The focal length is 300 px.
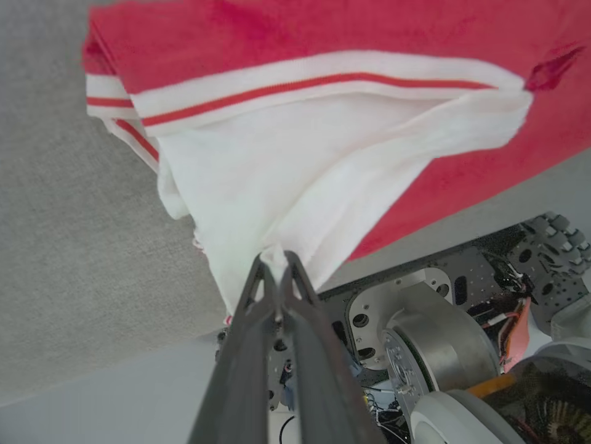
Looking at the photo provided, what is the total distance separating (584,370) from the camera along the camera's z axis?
0.261 meters

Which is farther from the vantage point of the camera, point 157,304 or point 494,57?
point 157,304

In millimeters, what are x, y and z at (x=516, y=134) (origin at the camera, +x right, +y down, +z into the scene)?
(115, -46, 158)

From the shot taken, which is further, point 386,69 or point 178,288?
point 178,288

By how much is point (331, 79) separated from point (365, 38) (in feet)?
0.070

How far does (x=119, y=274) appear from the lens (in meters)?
0.169

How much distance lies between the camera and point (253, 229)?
0.409 feet

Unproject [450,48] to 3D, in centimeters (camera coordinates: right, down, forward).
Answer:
(6.7, -7.5, 12.9)

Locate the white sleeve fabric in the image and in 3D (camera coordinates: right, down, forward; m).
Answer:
(287, 179), at (-0.003, -0.018, 0.126)

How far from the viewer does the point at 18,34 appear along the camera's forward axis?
111 mm

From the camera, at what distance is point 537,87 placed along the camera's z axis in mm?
148

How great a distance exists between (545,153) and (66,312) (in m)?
0.299

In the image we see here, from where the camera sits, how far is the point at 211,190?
0.401ft

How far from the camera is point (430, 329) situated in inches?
14.42

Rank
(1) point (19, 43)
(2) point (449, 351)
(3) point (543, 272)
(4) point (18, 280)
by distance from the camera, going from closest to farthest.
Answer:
1. (1) point (19, 43)
2. (4) point (18, 280)
3. (2) point (449, 351)
4. (3) point (543, 272)

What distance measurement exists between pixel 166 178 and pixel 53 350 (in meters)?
0.160

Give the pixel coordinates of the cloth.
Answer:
(241, 181)

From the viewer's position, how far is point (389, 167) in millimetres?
135

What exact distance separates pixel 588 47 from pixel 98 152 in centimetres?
24.4
